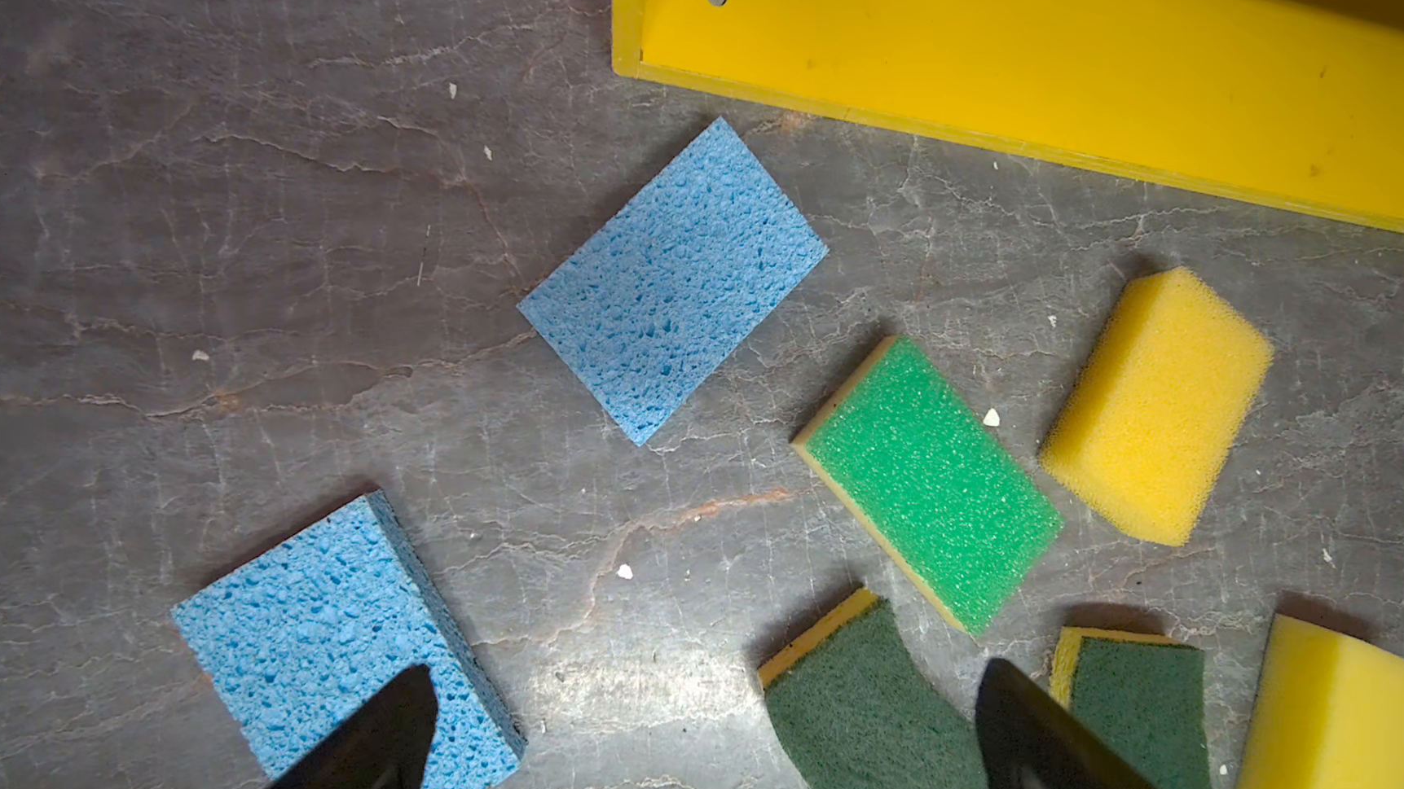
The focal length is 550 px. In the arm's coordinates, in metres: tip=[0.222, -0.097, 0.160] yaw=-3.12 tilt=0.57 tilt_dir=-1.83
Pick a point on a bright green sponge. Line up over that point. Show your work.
Bright green sponge: pixel (899, 447)
Where the gripper would land: (646, 528)
Error right in the image ≈ 0.111 m
Error up in the image ≈ 0.033 m
Image right, in the arm's axes = (cos(yaw), sin(yaw)) = (cos(-3.12), sin(-3.12)) = (-1.000, -0.022)
Image up, in the arm's axes = (-sin(yaw), cos(yaw)) = (0.022, -1.000)
Move = error right · image right + error up · image up = 0.111 · (-1.000, -0.022) + 0.033 · (0.022, -1.000) = (-0.110, -0.035) m
Goal = tip + move = (0.222, -0.097) + (-0.110, -0.035) = (0.112, -0.132) m
Distance to move = √((-0.110)² + (-0.035)²) = 0.115 m
Lined up before moving (within 0.02 m)? 0.115 ≥ 0.02, so no
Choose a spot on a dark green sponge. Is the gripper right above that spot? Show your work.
Dark green sponge: pixel (877, 742)
Where the gripper would land: (646, 528)
Error right in the image ≈ 0.096 m
Error up in the image ≈ -0.083 m
Image right, in the arm's axes = (cos(yaw), sin(yaw)) = (cos(-3.12), sin(-3.12)) = (-1.000, -0.022)
Image up, in the arm's axes = (-sin(yaw), cos(yaw)) = (0.022, -1.000)
Move = error right · image right + error up · image up = 0.096 · (-1.000, -0.022) + (-0.083) · (0.022, -1.000) = (-0.098, 0.081) m
Goal = tip + move = (0.222, -0.097) + (-0.098, 0.081) = (0.124, -0.016) m
Distance to move = √((-0.098)² + 0.081²) = 0.127 m
Lined up (within 0.02 m)? 0.127 ≥ 0.02, so no
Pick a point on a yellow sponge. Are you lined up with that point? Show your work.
Yellow sponge: pixel (1137, 443)
Where the gripper would land: (646, 528)
Error right in the image ≈ 0.228 m
Error up in the image ≈ 0.034 m
Image right, in the arm's axes = (cos(yaw), sin(yaw)) = (cos(-3.12), sin(-3.12)) = (-1.000, -0.022)
Image up, in the arm's axes = (-sin(yaw), cos(yaw)) = (0.022, -1.000)
Move = error right · image right + error up · image up = 0.228 · (-1.000, -0.022) + 0.034 · (0.022, -1.000) = (-0.227, -0.039) m
Goal = tip + move = (0.222, -0.097) + (-0.227, -0.039) = (-0.005, -0.136) m
Distance to move = √((-0.227)² + (-0.039)²) = 0.230 m
Lined up (within 0.02 m)? 0.230 ≥ 0.02, so no
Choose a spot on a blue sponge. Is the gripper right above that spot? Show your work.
Blue sponge: pixel (671, 284)
Where the gripper would land: (646, 528)
Error right in the image ≈ 0.009 m
Error up in the image ≈ 0.100 m
Image right, in the arm's axes = (cos(yaw), sin(yaw)) = (cos(-3.12), sin(-3.12)) = (-1.000, -0.022)
Image up, in the arm's axes = (-sin(yaw), cos(yaw)) = (0.022, -1.000)
Move = error right · image right + error up · image up = 0.009 · (-1.000, -0.022) + 0.100 · (0.022, -1.000) = (-0.007, -0.100) m
Goal = tip + move = (0.222, -0.097) + (-0.007, -0.100) = (0.215, -0.197) m
Distance to move = √((-0.007)² + (-0.100)²) = 0.100 m
Lined up (within 0.02 m)? 0.100 ≥ 0.02, so no
